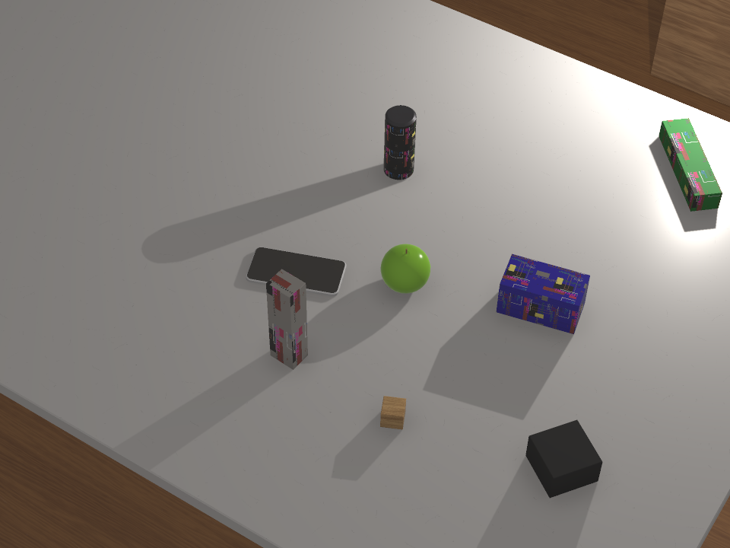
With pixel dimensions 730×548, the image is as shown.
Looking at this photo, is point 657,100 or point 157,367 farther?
point 657,100

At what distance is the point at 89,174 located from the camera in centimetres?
253.4

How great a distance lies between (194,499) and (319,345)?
331 mm

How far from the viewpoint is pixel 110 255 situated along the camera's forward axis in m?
2.41

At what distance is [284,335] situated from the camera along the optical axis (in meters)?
2.21

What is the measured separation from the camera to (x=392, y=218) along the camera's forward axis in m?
2.47

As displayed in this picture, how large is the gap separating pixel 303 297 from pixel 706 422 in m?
0.64

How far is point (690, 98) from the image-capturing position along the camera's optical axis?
3986 mm

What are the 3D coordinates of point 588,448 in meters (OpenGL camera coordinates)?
(0.323, -0.253, -2.105)

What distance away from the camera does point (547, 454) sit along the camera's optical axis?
2.10 metres

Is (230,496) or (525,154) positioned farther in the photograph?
(525,154)

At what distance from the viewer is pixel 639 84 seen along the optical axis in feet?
13.20

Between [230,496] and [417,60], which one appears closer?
[230,496]

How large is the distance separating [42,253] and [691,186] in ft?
3.60

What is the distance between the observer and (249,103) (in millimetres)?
2658

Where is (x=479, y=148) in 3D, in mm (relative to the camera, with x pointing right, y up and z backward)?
(204, 223, -2587)

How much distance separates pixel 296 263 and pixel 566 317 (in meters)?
0.45

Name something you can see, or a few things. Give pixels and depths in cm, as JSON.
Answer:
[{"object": "box", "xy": [542, 294], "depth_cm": 227.3}, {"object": "cube", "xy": [393, 412], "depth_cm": 216.5}]
